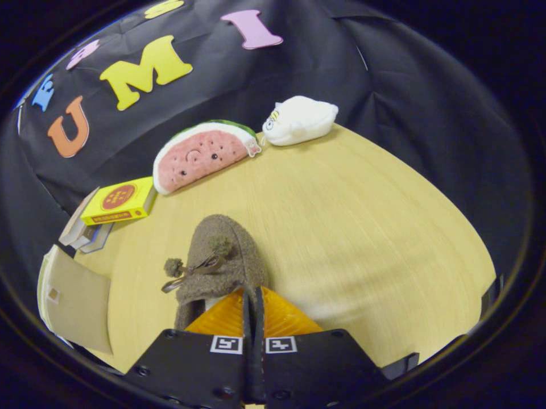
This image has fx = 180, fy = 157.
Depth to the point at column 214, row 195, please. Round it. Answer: It's about 39 cm away.
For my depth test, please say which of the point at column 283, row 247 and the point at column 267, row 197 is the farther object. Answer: Farther: the point at column 267, row 197
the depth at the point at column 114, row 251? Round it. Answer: Roughly 33 cm from the viewpoint.
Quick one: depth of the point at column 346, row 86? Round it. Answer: 60 cm from the camera.
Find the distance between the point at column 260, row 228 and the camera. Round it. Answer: Close to 28 cm.
